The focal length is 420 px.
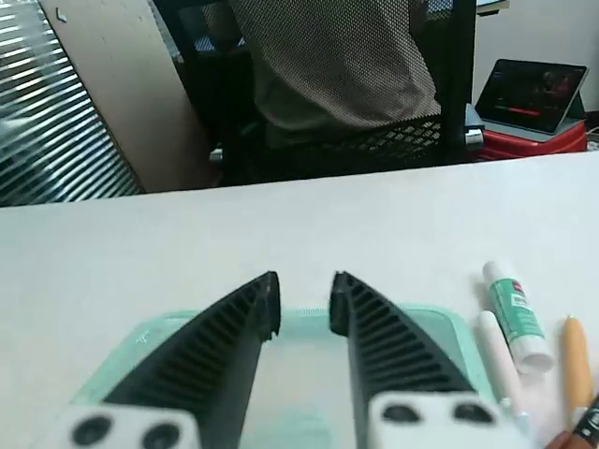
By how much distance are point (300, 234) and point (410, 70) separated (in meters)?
0.454

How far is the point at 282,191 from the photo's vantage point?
46.8 cm

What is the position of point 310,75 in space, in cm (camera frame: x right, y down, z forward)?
(0.1, -25.2, 71.0)

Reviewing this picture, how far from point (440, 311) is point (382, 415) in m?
0.213

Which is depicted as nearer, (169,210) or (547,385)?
(547,385)

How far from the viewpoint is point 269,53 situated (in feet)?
2.279

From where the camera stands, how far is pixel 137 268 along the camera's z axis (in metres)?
0.382

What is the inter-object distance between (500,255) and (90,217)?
42.6cm

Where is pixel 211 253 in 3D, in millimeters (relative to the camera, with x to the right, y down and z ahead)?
(-90, 27, 385)

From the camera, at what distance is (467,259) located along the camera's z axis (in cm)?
33.3

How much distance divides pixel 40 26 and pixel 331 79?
713mm

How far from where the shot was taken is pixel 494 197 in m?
0.401

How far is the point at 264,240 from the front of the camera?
0.392m

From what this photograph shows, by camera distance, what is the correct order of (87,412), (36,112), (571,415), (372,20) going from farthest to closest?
(36,112)
(372,20)
(571,415)
(87,412)

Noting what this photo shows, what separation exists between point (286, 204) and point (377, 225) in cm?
10.5

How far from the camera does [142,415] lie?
0.075 metres

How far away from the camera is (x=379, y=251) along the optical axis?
356 millimetres

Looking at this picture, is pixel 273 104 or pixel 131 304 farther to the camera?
pixel 273 104

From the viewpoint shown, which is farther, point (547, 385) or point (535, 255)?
point (535, 255)

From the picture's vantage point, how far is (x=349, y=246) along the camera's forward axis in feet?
1.203

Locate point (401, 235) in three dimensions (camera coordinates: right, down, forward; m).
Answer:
(0.081, 0.009, 0.370)

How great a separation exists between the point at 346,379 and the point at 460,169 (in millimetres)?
285

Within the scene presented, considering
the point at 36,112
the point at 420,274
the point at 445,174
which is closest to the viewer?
the point at 420,274
